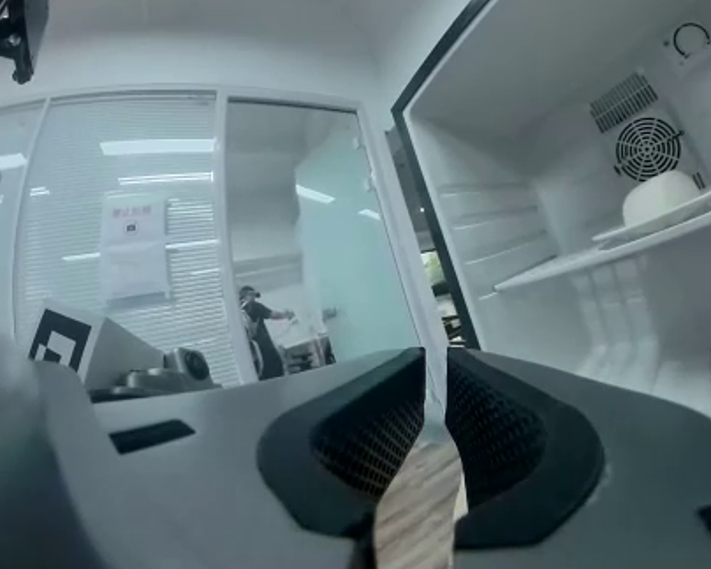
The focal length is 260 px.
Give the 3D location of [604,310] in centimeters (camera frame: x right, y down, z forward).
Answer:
(34.1, 5.8, 28.0)

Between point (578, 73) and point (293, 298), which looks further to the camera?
point (293, 298)

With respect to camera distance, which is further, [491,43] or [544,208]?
[544,208]

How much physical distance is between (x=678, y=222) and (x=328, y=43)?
2.420 meters

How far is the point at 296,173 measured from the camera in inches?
60.81

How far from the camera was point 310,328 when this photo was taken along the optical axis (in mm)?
1492

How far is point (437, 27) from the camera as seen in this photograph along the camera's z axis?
1.070 meters

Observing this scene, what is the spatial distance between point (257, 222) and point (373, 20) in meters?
1.913

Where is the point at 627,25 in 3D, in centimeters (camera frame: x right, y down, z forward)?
(27.2, -26.4, 9.8)

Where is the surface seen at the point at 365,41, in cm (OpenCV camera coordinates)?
(-5.0, -206.1, 175.4)

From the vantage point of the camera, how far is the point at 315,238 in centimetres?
155.0

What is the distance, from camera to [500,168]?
0.304 metres

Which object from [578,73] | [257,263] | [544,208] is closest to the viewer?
[578,73]

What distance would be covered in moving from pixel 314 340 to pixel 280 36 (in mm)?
2087

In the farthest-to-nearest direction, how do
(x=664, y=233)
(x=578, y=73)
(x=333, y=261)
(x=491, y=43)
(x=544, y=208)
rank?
(x=333, y=261)
(x=544, y=208)
(x=578, y=73)
(x=491, y=43)
(x=664, y=233)

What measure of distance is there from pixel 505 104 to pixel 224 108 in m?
1.630

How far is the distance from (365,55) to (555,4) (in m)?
2.292

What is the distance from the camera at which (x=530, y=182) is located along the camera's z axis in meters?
0.320

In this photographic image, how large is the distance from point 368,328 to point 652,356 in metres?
1.424

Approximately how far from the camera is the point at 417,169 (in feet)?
0.912

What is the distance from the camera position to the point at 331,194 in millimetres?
1613

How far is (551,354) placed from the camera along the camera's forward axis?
0.904 feet

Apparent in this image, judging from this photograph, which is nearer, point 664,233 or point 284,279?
point 664,233
